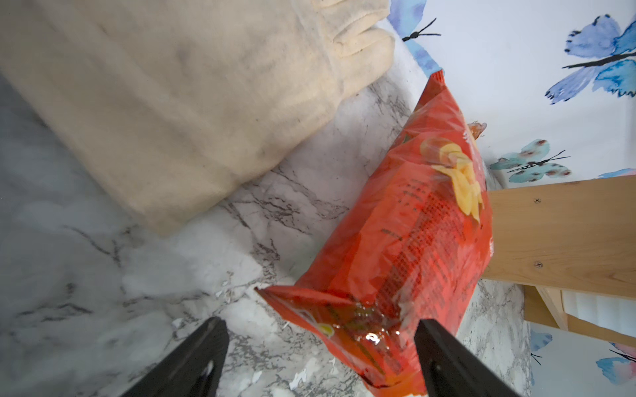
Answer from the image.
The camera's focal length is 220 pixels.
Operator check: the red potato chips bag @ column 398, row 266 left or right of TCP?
Hmm, right.
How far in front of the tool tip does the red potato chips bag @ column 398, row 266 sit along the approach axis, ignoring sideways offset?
Around 1.5 cm forward.
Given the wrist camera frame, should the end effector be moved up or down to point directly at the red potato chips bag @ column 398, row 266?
Nudge it up.
